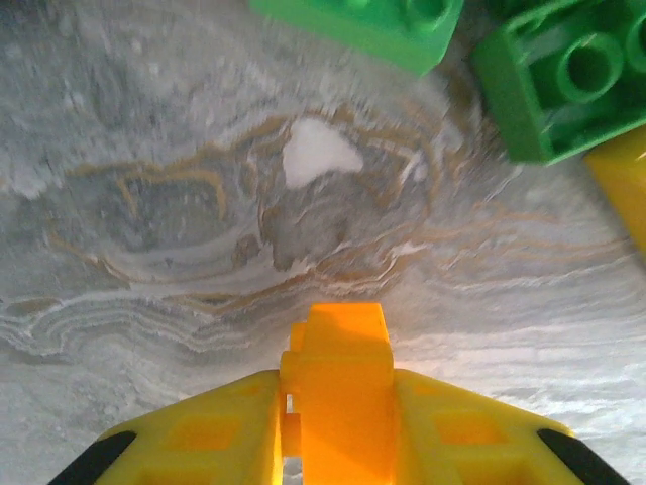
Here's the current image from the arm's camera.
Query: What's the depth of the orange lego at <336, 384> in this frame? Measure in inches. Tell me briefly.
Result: It's 3.1 inches away.
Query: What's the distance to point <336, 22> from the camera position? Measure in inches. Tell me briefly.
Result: Somewhere near 3.5 inches.
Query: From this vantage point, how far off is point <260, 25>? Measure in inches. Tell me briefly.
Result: That's 4.0 inches.
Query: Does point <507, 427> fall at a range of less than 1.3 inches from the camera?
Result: no
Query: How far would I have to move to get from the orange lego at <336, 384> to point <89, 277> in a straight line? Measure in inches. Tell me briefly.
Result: Around 3.2 inches, point to point.
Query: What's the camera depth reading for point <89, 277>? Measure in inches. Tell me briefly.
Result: Roughly 4.5 inches from the viewpoint.
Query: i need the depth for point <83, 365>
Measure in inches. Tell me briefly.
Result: 4.7 inches from the camera.
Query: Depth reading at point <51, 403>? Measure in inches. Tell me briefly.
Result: Approximately 4.8 inches.
